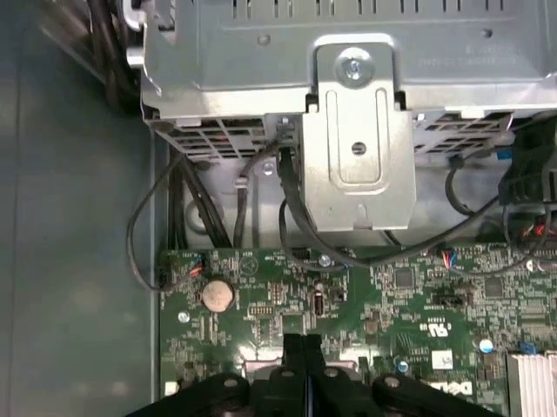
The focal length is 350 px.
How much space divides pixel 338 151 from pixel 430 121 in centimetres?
5.5

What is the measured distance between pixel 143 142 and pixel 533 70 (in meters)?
0.209

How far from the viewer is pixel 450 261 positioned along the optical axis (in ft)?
0.681

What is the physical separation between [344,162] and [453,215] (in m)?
0.132

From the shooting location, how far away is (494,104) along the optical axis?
0.154 m

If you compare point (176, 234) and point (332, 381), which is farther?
point (176, 234)

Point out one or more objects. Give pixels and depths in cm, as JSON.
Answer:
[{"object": "small round battery", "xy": [218, 296], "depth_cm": 22.3}, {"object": "silver metal cage", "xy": [357, 130], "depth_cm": 15.1}]

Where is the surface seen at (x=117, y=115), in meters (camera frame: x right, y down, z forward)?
(-0.084, -0.052, 0.182)

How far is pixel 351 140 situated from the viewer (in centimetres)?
15.1

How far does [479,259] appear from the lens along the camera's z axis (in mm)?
226

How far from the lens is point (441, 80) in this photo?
0.502ft

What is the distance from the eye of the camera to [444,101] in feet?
0.506

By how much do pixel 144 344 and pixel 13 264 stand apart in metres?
0.121

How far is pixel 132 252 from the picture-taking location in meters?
0.192

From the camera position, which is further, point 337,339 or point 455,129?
point 337,339

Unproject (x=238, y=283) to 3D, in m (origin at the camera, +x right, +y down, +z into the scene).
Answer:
(-0.025, 0.047, 0.229)

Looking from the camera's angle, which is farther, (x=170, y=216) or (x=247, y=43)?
(x=170, y=216)

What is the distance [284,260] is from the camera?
230 millimetres
